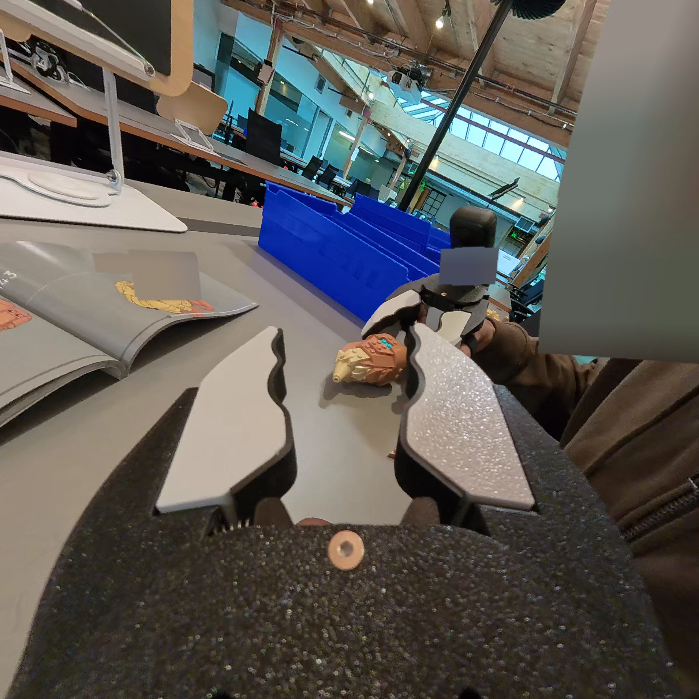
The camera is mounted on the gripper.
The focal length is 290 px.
| the spot at (19, 458) depth (from camera) | 14 centimetres. |
| which nearer the dark brown zipped jacket located at (643, 427) or the round metal screw located at (346, 550) | The round metal screw. |
| nearer of the spot at (6, 289) and the spot at (355, 3) | The spot at (6, 289). |
